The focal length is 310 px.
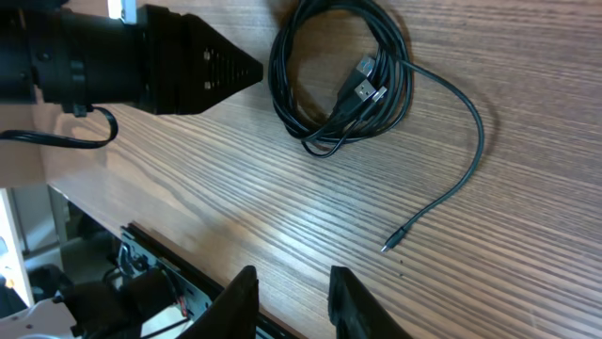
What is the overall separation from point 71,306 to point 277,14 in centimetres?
38.8

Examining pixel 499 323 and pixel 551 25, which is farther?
pixel 499 323

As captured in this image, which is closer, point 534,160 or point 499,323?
point 534,160

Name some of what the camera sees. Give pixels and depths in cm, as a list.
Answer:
- coil (339, 75): 25.7 cm

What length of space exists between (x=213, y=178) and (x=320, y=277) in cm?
17.5

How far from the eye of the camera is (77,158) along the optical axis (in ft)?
2.002

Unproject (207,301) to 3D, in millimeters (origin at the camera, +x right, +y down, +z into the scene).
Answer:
(-121, 178, 406)

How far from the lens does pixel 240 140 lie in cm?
34.0

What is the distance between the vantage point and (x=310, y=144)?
0.949 feet

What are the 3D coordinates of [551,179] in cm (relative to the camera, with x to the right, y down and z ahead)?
(16.2, 0.7, 19.3)

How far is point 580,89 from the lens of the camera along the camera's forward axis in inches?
6.92

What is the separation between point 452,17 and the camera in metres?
0.202

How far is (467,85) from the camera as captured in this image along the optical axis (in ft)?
0.677

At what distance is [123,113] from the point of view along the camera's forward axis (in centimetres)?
46.7

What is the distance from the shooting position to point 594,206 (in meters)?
0.185

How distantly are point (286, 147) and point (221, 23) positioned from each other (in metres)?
0.146

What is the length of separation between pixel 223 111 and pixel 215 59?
0.126 m

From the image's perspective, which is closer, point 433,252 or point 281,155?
point 433,252
